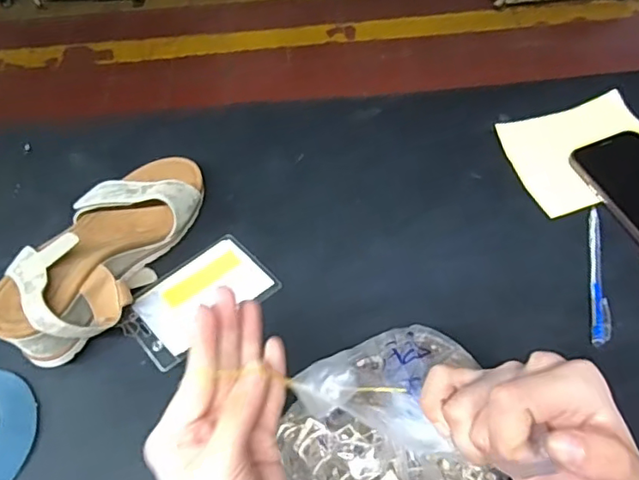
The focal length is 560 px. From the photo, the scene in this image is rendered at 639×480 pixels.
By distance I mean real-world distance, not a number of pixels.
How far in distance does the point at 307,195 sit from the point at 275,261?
78 mm

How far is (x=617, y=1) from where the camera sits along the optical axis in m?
1.86

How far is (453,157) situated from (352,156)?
101mm

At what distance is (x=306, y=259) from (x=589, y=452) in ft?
1.04

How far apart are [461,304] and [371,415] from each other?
0.624 feet

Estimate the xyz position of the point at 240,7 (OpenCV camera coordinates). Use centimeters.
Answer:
(-27.6, -81.6, 197.5)

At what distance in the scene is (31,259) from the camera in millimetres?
435

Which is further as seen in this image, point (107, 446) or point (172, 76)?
point (172, 76)

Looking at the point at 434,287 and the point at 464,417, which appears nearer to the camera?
the point at 464,417

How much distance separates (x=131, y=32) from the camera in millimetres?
1966

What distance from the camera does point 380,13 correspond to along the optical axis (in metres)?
1.96

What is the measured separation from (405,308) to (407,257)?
5.2cm

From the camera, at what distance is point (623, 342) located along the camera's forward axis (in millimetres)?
449

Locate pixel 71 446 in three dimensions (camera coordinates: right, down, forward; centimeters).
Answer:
(-18.9, 15.8, 43.0)

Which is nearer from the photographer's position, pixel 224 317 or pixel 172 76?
pixel 224 317

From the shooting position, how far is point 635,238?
500 mm

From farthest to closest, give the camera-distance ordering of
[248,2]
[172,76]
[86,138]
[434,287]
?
[248,2] > [172,76] > [86,138] > [434,287]

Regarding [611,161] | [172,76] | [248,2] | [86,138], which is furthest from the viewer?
[248,2]

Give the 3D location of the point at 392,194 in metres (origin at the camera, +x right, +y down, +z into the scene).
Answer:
(0.071, -0.044, 0.547)

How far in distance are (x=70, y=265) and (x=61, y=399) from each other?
10.7 centimetres

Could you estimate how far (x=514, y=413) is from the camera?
0.24 metres

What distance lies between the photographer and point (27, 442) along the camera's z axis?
1.406 feet

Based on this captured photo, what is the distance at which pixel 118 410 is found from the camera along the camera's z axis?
43.8 centimetres
